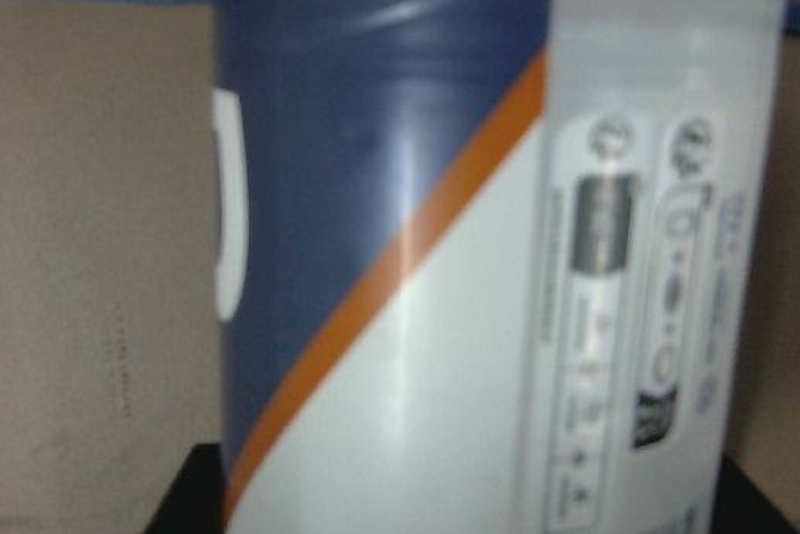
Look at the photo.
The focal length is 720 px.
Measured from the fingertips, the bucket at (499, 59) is 4.6 inches away.
